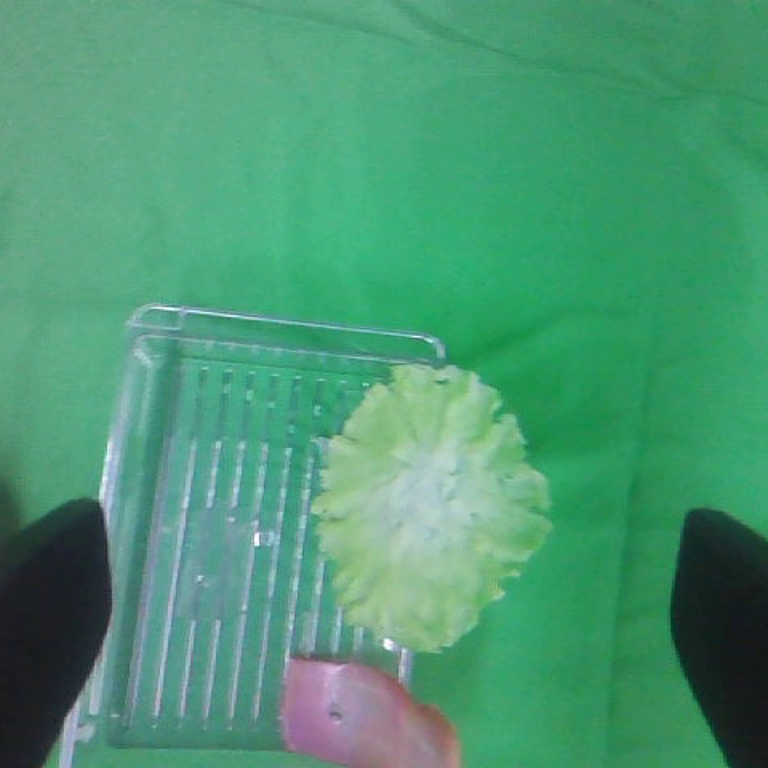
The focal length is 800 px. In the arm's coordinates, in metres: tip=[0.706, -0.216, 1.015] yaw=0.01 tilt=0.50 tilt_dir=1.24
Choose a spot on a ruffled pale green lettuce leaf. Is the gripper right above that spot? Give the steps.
Ruffled pale green lettuce leaf: pixel (432, 496)
Going straight down, the gripper lands at: (283, 481)
Error right in the picture ≈ 0.058 m
Error up in the picture ≈ -0.004 m
Picture right, in the arm's axes = (cos(yaw), sin(yaw)) = (cos(0.01), sin(0.01)) = (1.000, 0.010)
Picture up, in the arm's axes = (-sin(yaw), cos(yaw)) = (-0.010, 1.000)
Move = error right × picture right + error up × picture up = 0.058 × (1.000, 0.010) + (-0.004) × (-0.010, 1.000) = (0.058, -0.003) m
Target = tip + move = (0.706, -0.216) + (0.058, -0.003) = (0.764, -0.219) m
Distance to move = √(0.058² + (-0.003)²) = 0.058 m
Lined up (within 0.02 m)? 0.058 ≥ 0.02, so no
